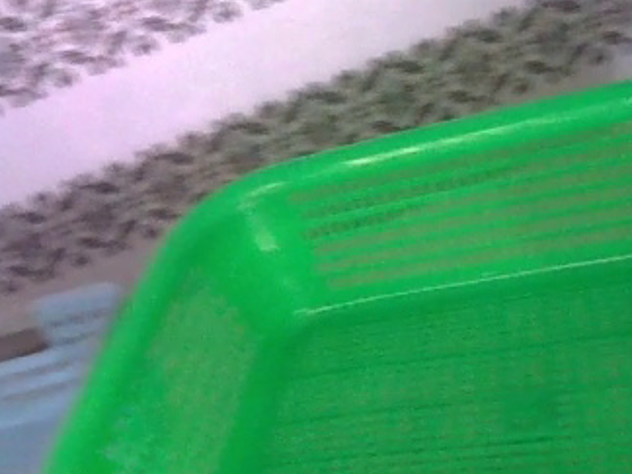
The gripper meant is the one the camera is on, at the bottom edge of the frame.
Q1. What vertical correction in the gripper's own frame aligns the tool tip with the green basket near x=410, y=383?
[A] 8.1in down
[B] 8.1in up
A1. A

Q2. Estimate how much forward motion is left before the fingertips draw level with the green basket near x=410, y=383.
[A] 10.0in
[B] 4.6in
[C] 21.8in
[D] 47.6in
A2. A

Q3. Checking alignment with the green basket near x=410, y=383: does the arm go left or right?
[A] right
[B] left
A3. A

